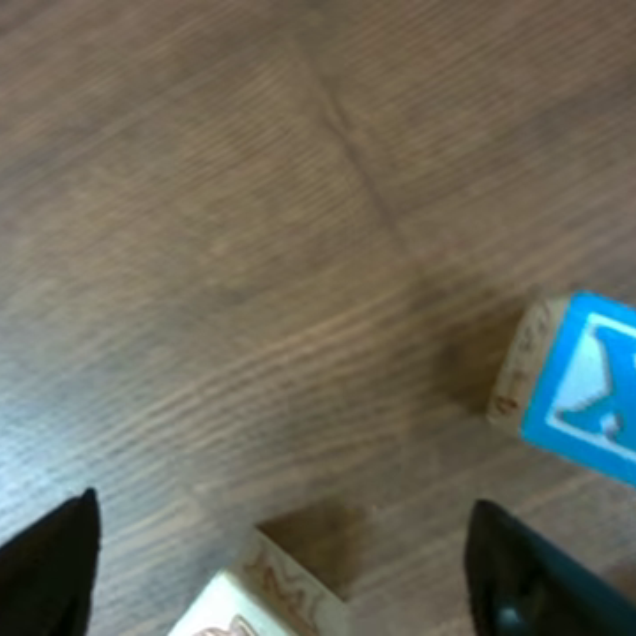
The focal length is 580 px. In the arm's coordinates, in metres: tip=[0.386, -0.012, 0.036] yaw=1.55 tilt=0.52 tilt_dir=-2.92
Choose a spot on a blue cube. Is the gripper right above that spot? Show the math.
Blue cube: pixel (612, 382)
Spot straight below the gripper: (308, 471)
Gap right in the image ≈ 0.059 m
Gap up in the image ≈ 0.023 m
Image right, in the arm's axes = (cos(yaw), sin(yaw)) = (cos(1.55), sin(1.55)) = (0.021, 1.000)
Image up, in the arm's axes = (-sin(yaw), cos(yaw)) = (-1.000, 0.021)
Move = gap right × image right + gap up × image up = 0.059 × (0.021, 1.000) + 0.023 × (-1.000, 0.021) = (-0.022, 0.059) m
New position = tip + move = (0.386, -0.012) + (-0.022, 0.059) = (0.364, 0.047) m
Length of the move = √((-0.022)² + 0.059²) = 0.063 m
Lined up (within 0.02 m)? 0.063 ≥ 0.02, so no
